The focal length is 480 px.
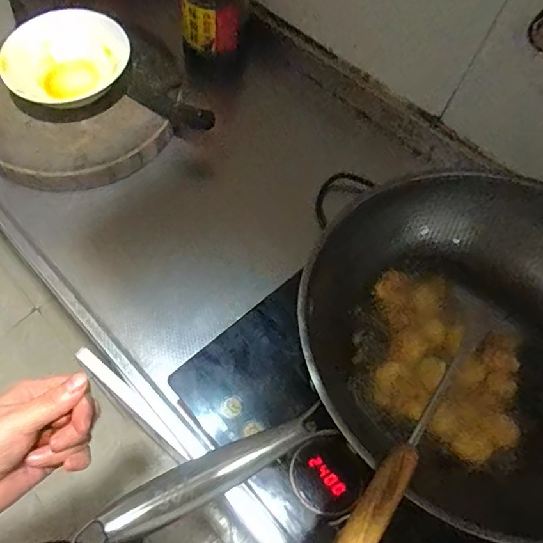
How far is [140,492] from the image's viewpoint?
12.16 inches

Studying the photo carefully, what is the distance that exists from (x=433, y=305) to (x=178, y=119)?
1.384ft

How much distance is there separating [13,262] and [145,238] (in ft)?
2.84

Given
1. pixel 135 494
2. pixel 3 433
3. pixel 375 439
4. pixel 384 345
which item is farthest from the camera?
pixel 384 345

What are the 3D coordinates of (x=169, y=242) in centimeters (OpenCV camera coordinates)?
(-15.2, -4.3, 68.6)

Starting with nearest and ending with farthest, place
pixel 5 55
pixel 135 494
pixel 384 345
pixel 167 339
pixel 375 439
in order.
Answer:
pixel 135 494 → pixel 375 439 → pixel 384 345 → pixel 167 339 → pixel 5 55

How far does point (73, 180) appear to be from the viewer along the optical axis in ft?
2.11

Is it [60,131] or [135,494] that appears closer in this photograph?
[135,494]

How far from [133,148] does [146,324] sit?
24.9 centimetres

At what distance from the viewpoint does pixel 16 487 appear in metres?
0.29

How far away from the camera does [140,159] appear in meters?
0.68

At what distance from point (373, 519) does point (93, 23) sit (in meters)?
0.73

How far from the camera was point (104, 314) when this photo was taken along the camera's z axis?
62.1cm

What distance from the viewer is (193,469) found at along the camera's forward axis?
0.33 metres

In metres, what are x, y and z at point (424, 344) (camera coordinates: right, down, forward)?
(0.144, 0.072, 0.504)

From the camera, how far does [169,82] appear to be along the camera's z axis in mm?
707

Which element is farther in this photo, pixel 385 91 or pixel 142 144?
pixel 385 91

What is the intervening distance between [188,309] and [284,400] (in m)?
0.19

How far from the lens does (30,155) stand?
63.2 cm

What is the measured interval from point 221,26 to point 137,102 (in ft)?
0.57

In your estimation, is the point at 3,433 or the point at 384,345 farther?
the point at 384,345

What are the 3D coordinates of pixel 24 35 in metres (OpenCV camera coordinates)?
(-0.368, -0.351, 0.672)

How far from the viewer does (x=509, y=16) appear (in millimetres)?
599
